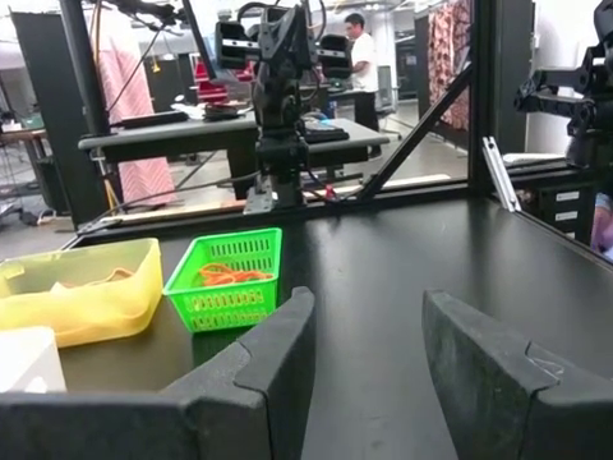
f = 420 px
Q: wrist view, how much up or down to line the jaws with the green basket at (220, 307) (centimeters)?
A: 15.3 cm down
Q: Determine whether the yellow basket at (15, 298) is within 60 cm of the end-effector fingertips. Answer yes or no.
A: Yes
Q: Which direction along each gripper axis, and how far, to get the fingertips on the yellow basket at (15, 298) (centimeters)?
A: 31.9 cm left, 13.9 cm down and 25.5 cm forward
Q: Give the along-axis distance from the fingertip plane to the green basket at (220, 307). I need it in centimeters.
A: 26.5 cm
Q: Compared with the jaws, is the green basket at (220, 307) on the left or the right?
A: Left
